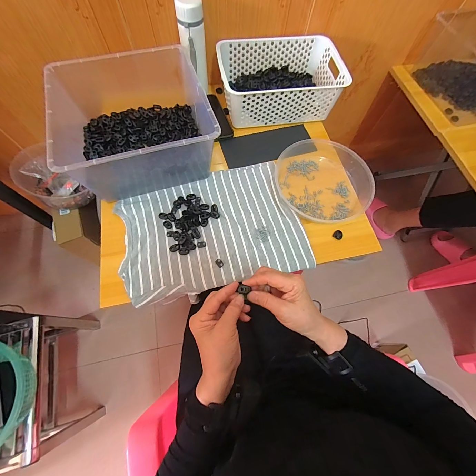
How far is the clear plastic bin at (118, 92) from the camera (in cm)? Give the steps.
Endpoints: (45, 123), (219, 124)
Actual size ≈ 39.5 cm
Apparent size = √((219 - 45)² + (124 - 123)²) = 174 px
Focal length ≈ 230 px
Distance from the camera = focal length · actual size / apparent size = 230 · 39.5 / 174 = 52.2 cm
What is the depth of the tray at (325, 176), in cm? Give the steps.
Endpoints: (275, 181), (374, 181)
Actual size ≈ 23.9 cm
Apparent size = 374 - 275 = 99 px
Distance from the camera = focal length · actual size / apparent size = 230 · 23.9 / 99 = 55.5 cm
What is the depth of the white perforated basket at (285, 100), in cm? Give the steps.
Endpoints: (221, 79), (352, 79)
Actual size ≈ 35.2 cm
Apparent size = 352 - 221 = 131 px
Distance from the camera = focal length · actual size / apparent size = 230 · 35.2 / 131 = 61.8 cm
